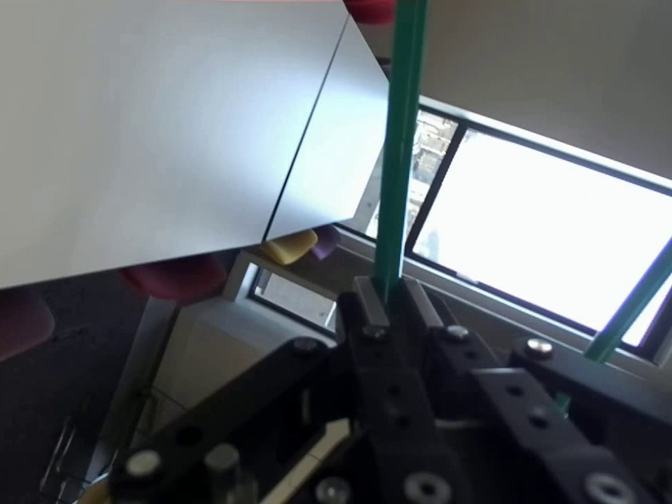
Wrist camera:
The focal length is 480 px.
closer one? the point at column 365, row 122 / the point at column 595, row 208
the point at column 365, row 122
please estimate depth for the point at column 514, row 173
about 10.8 feet
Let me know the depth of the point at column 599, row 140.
about 9.9 feet
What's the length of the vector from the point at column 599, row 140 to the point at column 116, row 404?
about 10.7 feet
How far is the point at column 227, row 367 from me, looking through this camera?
about 9.6 feet
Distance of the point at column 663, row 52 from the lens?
about 9.5 feet
